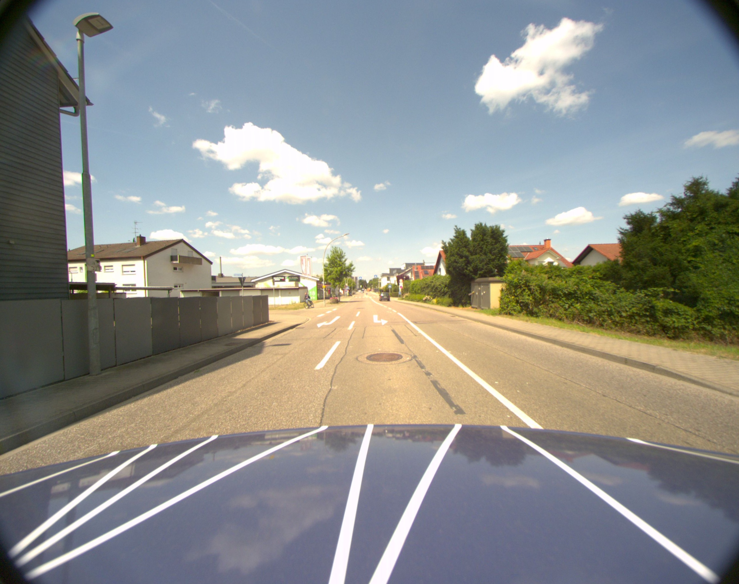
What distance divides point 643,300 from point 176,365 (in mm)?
18229

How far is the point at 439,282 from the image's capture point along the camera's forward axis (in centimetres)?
2667

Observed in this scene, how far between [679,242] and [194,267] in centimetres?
5439

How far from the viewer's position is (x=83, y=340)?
15.8 ft

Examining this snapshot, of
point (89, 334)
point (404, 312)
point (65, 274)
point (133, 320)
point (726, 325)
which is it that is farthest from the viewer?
point (404, 312)

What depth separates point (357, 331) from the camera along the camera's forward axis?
37.0ft

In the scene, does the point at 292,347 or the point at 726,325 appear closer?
the point at 292,347

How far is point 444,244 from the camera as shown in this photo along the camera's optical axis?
21.3 m

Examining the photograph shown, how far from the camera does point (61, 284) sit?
22.8 ft

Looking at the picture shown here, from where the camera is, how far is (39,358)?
423 centimetres

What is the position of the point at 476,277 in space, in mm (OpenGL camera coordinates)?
(7585, 1251, -18674)

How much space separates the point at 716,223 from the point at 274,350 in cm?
2032

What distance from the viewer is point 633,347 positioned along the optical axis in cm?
659

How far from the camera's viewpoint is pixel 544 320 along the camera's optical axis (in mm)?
12615

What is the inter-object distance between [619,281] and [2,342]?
2256 centimetres

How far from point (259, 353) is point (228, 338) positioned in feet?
9.43

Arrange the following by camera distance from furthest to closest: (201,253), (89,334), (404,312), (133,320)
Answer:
(201,253) → (404,312) → (133,320) → (89,334)

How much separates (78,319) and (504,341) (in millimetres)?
10507

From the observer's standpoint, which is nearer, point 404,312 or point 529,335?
point 529,335

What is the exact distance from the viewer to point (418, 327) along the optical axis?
12.0 metres

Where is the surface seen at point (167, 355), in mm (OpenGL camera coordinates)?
(-5365, -1596, -6850)

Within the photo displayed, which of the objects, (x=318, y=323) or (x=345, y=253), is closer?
(x=318, y=323)

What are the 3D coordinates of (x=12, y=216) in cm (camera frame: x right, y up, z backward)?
(-835, 183, -604)
